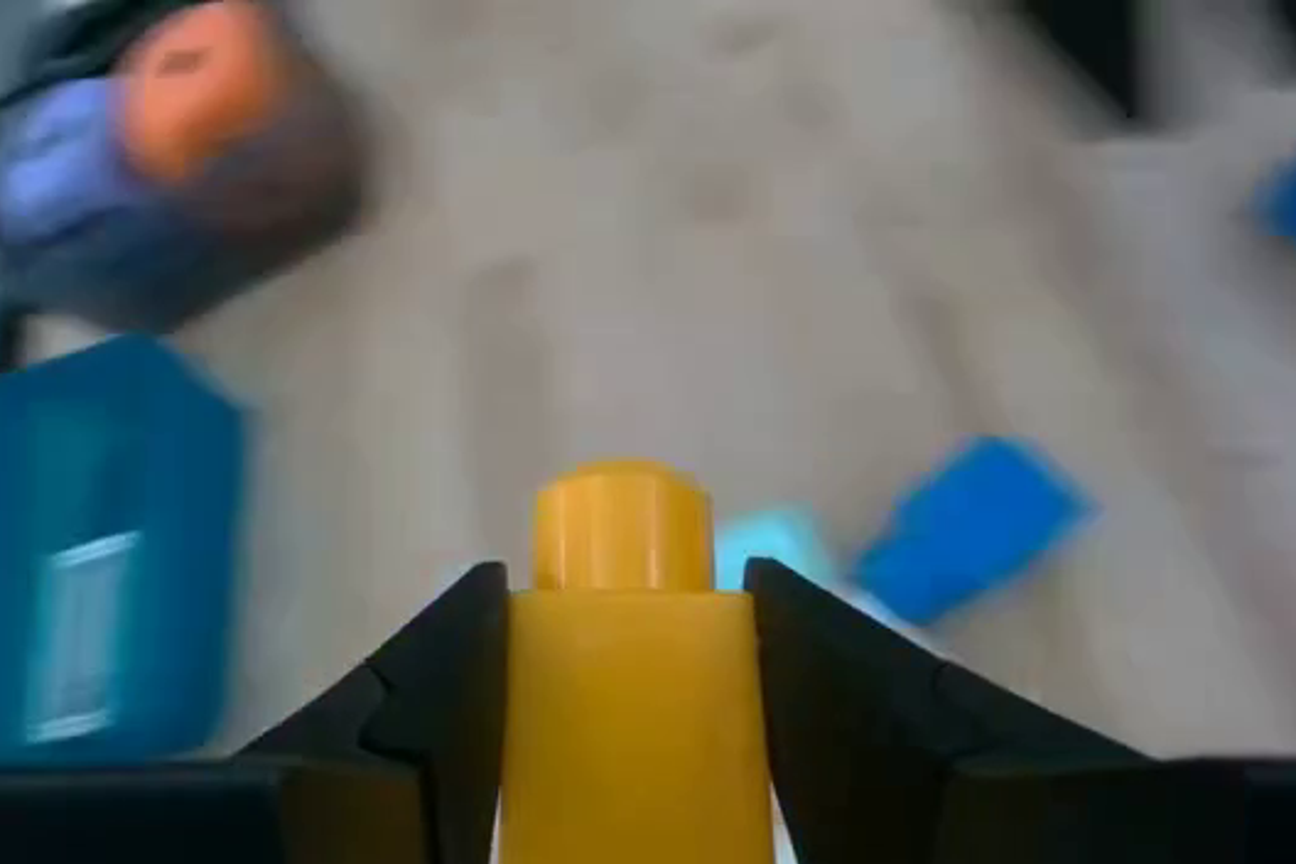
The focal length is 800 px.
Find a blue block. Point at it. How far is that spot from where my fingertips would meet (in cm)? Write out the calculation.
Where the fingertips would meet: pixel (617, 589), depth ~ 11.0 cm
Blue block: pixel (992, 511), depth ~ 22.4 cm
Forward = object depth - fingertip depth = 22.4 - 11.0 = 11.4 cm
Right of the fingertips ~ 11.7 cm
Down from the fingertips ~ -0.2 cm
Total distance = sqrt(forward**2 + right**2 + down**2) = sqrt(11.4**2 + 11.7**2 + (-0.2)**2) = 16.3 cm
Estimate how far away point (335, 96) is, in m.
0.406
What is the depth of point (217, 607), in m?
0.353
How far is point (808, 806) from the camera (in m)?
0.082
